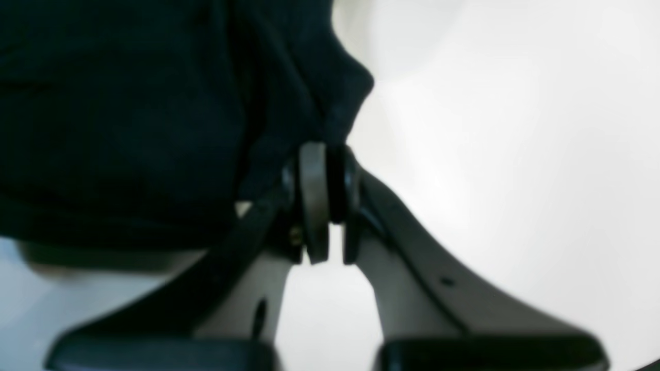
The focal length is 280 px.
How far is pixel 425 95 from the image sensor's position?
0.698ft

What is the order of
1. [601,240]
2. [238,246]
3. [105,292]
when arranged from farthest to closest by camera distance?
[601,240], [105,292], [238,246]

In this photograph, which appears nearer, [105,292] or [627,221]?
[105,292]

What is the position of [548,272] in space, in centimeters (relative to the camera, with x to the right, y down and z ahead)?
(19.4, 7.7, 25.0)

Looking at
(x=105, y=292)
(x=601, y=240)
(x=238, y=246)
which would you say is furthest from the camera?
(x=601, y=240)

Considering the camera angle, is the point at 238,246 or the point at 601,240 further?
the point at 601,240

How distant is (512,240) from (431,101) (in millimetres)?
141

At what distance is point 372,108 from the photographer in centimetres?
20.7

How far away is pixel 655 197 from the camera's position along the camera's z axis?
0.846 ft

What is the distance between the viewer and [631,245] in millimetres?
262

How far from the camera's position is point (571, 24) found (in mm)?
223

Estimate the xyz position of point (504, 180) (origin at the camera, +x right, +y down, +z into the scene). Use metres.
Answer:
(0.144, -0.005, 0.234)

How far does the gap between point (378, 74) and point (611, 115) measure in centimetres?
20.8

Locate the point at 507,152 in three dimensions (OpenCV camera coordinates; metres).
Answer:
(0.144, -0.027, 0.229)

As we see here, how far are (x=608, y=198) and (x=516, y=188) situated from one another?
95 millimetres

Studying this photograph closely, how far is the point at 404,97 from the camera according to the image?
21.0 cm

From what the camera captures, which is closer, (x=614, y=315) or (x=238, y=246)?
(x=238, y=246)

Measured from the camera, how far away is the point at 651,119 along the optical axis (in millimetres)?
243

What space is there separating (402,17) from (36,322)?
12.46 inches

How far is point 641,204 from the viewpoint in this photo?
10.13 inches

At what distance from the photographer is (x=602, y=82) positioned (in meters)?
0.232

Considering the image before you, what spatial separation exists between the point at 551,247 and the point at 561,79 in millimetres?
143

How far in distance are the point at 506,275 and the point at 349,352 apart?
149 millimetres
